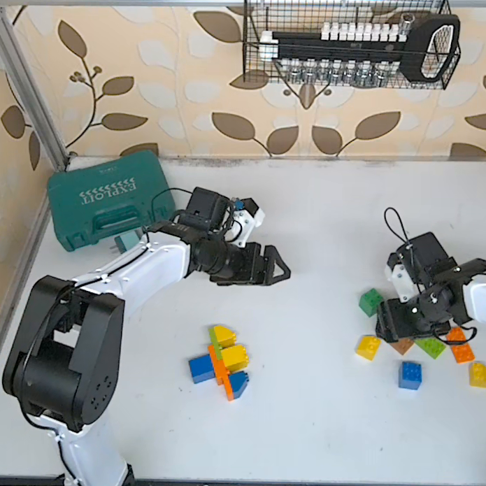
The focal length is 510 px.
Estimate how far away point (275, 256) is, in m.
0.840
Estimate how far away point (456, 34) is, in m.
0.831
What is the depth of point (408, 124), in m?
1.185
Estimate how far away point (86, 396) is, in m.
0.481
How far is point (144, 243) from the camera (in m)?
0.650
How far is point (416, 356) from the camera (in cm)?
92.2
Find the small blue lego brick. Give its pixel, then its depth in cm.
(202, 368), 88.4 cm
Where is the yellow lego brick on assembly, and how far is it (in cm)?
(236, 357), 89.6 cm
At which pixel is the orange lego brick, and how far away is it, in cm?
(223, 374), 87.2 cm
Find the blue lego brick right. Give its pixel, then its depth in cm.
(409, 373), 86.4 cm
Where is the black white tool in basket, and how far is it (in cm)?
(347, 52), 86.1 cm
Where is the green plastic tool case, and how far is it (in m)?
(92, 205), 1.089 m
